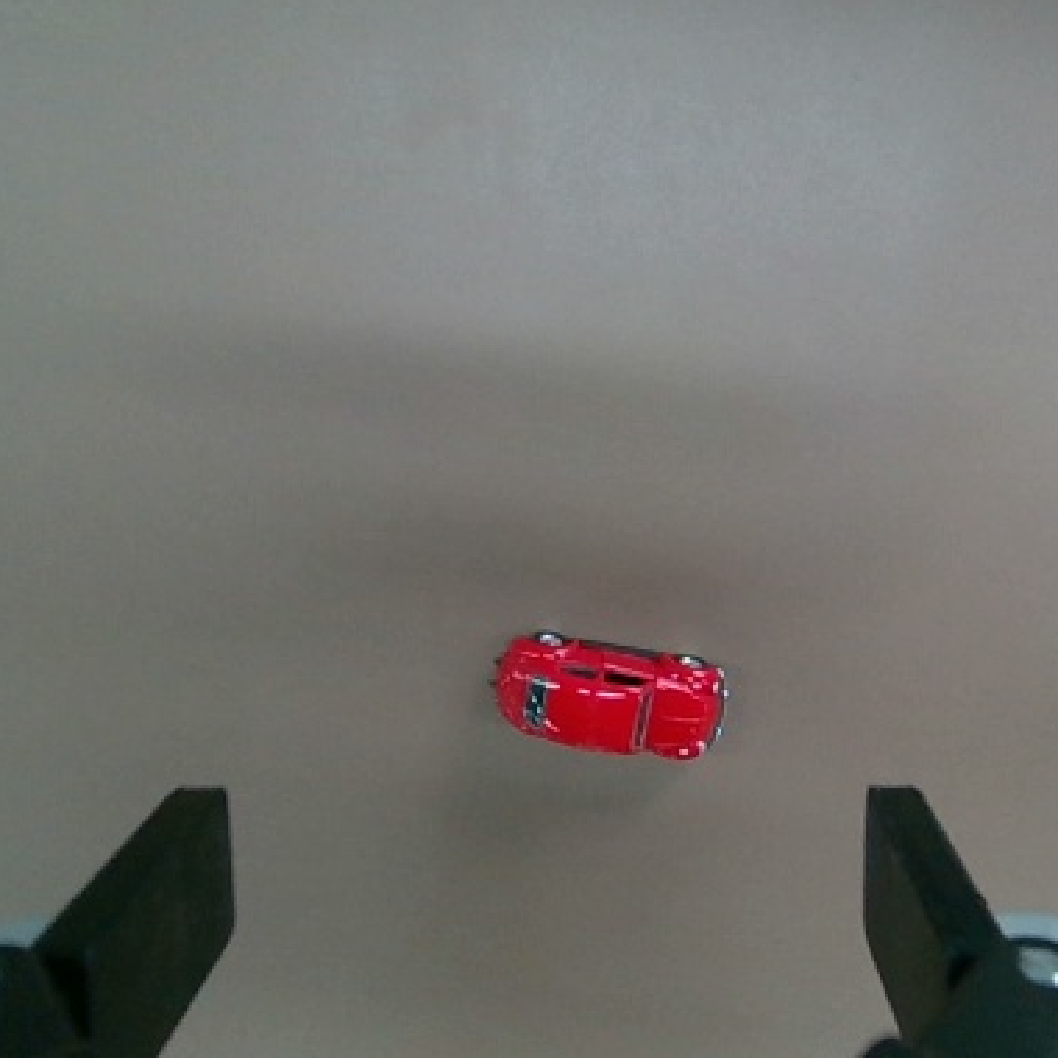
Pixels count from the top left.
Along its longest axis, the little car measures 101mm.
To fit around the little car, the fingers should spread 45mm.
